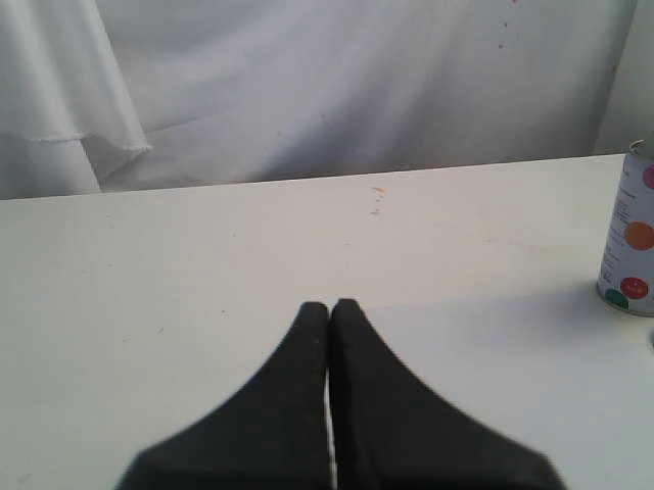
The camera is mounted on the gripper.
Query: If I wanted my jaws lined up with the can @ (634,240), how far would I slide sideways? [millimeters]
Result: My estimate is 239 mm right.
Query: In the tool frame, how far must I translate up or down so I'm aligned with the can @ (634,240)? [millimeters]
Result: Move the gripper 80 mm down.
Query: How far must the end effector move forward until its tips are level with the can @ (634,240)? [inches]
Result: 10.4 in forward.
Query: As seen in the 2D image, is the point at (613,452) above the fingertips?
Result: No.
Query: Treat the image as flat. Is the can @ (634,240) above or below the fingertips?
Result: In the image, the can @ (634,240) is above the fingertips.
